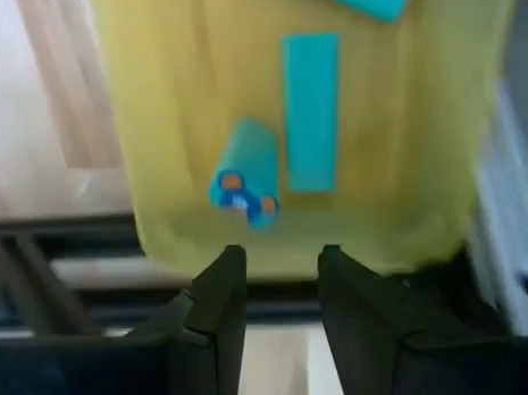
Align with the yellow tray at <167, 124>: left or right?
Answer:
left
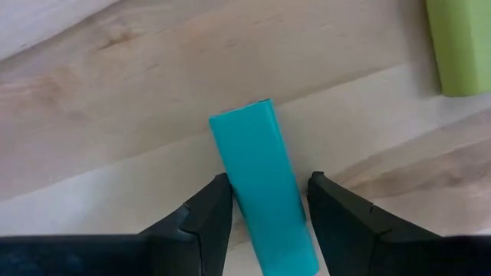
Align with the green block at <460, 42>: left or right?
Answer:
right
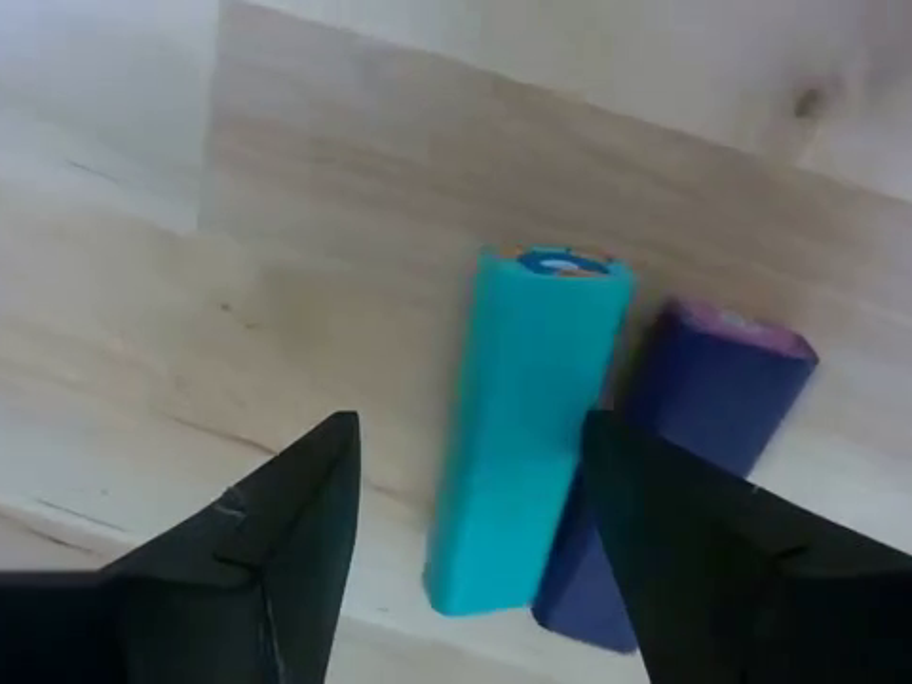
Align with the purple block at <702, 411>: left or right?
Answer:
right
